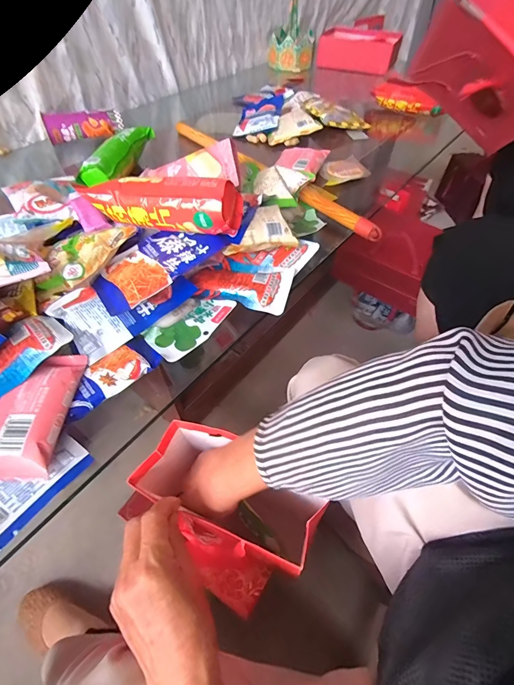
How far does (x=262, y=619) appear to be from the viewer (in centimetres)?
61.7

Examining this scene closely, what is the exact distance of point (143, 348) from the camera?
418 mm

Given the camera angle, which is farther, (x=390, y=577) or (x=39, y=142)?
(x=39, y=142)

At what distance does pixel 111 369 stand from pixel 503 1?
2.548ft

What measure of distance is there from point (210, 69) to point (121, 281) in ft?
3.401

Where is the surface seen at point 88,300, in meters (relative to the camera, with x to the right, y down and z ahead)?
(-0.214, -0.053, 0.431)

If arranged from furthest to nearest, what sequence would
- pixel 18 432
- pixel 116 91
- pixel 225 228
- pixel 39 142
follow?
pixel 116 91 > pixel 39 142 > pixel 225 228 > pixel 18 432

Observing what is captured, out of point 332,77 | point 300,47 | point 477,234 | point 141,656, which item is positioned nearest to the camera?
point 141,656

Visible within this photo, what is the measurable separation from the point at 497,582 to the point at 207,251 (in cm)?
45.9

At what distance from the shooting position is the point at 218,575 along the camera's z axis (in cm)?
51.0

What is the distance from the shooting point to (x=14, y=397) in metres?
0.348

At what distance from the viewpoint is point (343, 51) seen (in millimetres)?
1177

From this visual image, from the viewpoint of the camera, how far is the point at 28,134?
80.0 cm

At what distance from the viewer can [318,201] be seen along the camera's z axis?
60.9 cm

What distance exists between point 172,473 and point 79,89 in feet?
3.113

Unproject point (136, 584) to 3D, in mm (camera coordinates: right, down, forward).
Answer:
(-91, 184, 257)

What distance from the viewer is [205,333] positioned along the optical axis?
0.434 metres

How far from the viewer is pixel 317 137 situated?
85.7cm

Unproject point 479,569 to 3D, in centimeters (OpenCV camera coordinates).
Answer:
(20.3, 20.7, 30.9)

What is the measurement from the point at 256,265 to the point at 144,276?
0.564 feet

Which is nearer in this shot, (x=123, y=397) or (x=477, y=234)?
(x=477, y=234)

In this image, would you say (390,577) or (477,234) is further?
(477,234)

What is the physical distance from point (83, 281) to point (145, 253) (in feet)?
0.283
